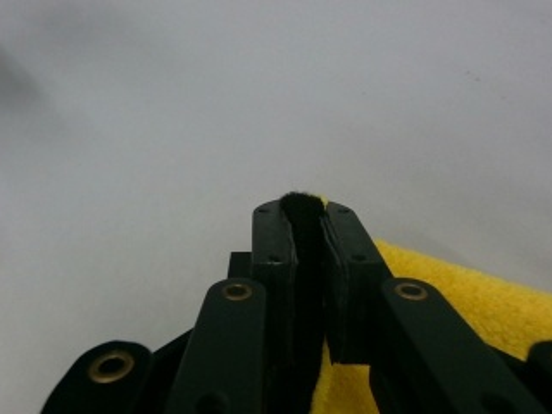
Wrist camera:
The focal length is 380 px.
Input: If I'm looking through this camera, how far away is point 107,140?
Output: 190 mm
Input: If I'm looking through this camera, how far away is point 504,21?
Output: 199 mm
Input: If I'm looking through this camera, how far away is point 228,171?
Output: 171 mm
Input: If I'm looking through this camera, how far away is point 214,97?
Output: 197 mm
